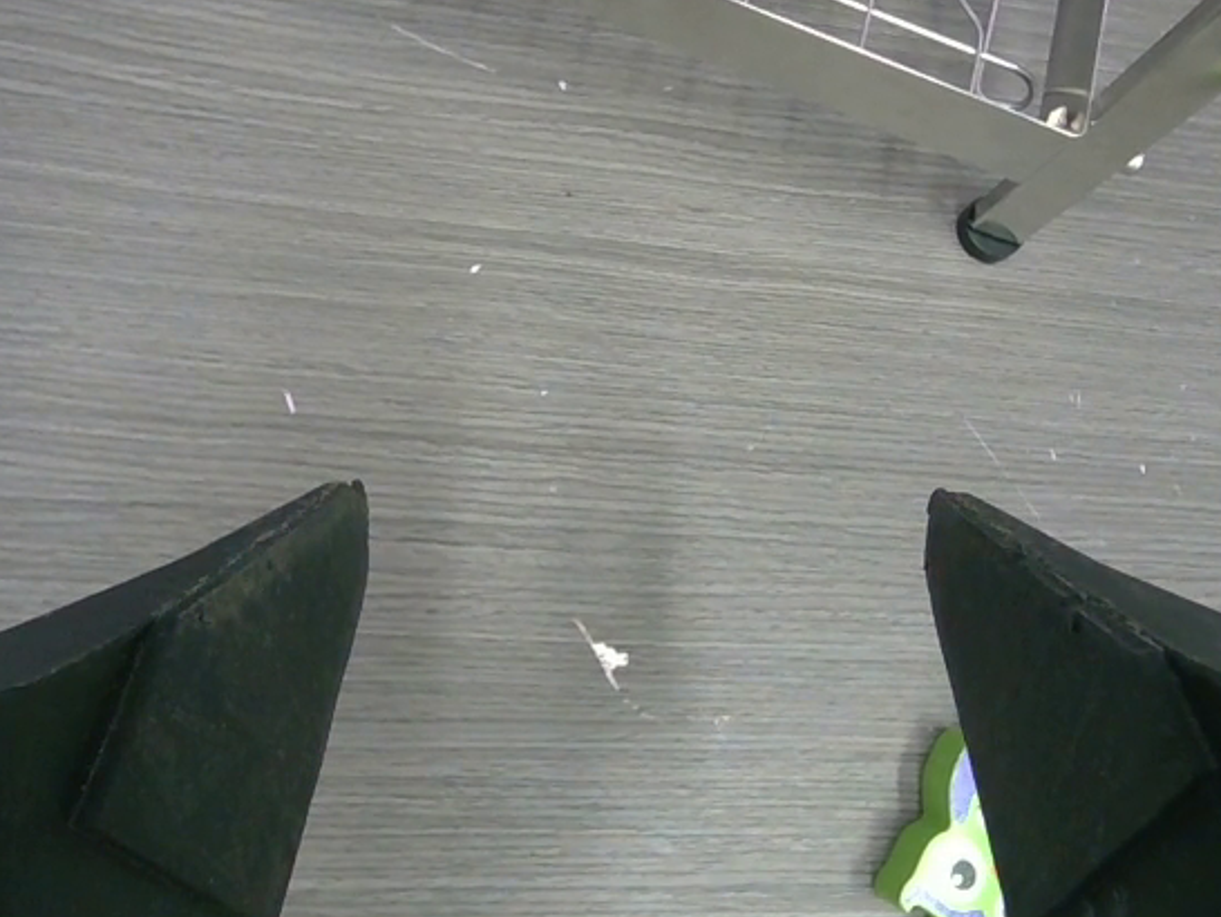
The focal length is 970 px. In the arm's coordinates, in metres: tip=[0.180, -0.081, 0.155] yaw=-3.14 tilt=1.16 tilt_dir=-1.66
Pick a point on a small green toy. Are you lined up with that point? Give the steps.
Small green toy: pixel (940, 882)
Spot straight below the gripper: (548, 592)
Offset right in the picture ≈ 0.111 m
Offset up in the picture ≈ -0.080 m
Picture right, in the arm's axes = (cos(yaw), sin(yaw)) = (cos(-3.14), sin(-3.14)) = (-1.000, -0.002)
Picture up, in the arm's axes = (-sin(yaw), cos(yaw)) = (0.002, -1.000)
Move = offset right · picture right + offset up · picture up = 0.111 · (-1.000, -0.002) + (-0.080) · (0.002, -1.000) = (-0.111, 0.080) m
Goal = tip + move = (0.180, -0.081) + (-0.111, 0.080) = (0.069, -0.001) m
Length of the move = √((-0.111)² + 0.080²) = 0.137 m
Lined up (within 0.02 m)? 0.137 ≥ 0.02, so no
